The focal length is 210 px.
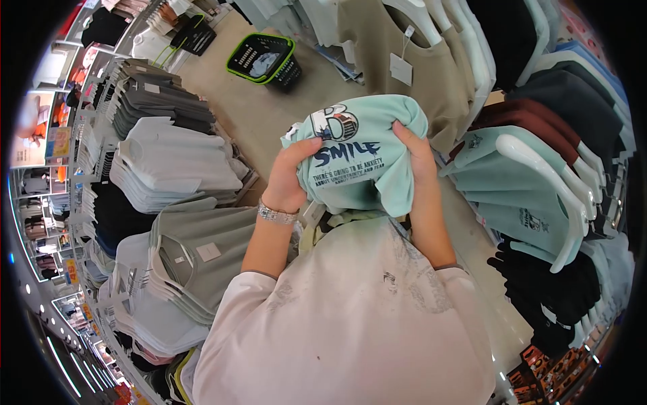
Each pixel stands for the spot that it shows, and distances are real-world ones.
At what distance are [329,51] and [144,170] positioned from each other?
1431 millimetres

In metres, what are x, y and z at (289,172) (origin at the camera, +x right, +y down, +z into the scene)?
(-0.044, -0.038, 0.255)

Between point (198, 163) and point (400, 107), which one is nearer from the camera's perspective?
point (400, 107)

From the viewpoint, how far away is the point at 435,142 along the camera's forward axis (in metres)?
0.50

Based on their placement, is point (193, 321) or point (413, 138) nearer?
point (413, 138)

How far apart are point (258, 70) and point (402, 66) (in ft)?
4.48

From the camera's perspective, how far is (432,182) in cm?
26.6

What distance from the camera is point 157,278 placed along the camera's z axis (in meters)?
0.45

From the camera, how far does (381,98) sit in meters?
0.22

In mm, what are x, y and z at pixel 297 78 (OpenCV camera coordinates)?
(-210, -956, 1371)

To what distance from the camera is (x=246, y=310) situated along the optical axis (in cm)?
28.2

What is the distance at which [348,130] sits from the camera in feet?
0.74

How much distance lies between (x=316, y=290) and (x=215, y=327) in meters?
0.18

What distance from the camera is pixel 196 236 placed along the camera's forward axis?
0.64m

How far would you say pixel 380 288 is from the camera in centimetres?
24.6

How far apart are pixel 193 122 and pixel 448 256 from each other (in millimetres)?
1391

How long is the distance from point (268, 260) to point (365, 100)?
290 millimetres

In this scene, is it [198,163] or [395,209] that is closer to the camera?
[395,209]

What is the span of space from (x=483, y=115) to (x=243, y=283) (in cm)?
76.6

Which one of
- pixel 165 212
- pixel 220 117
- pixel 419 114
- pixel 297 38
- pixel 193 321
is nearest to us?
pixel 419 114

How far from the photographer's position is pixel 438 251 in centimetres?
32.5

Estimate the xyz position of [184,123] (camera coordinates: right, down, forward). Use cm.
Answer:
(-80.8, -46.0, 92.8)

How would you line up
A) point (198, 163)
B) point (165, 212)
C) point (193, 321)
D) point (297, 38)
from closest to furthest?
1. point (193, 321)
2. point (165, 212)
3. point (198, 163)
4. point (297, 38)
